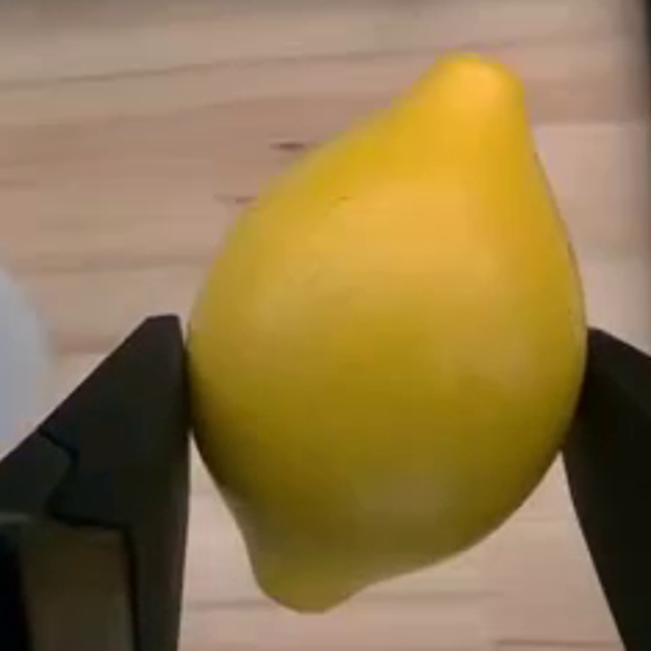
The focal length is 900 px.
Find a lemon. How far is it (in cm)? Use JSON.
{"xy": [389, 325], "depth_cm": 8.3}
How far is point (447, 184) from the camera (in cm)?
8.8
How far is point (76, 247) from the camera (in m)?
0.320
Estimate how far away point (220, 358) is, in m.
0.090
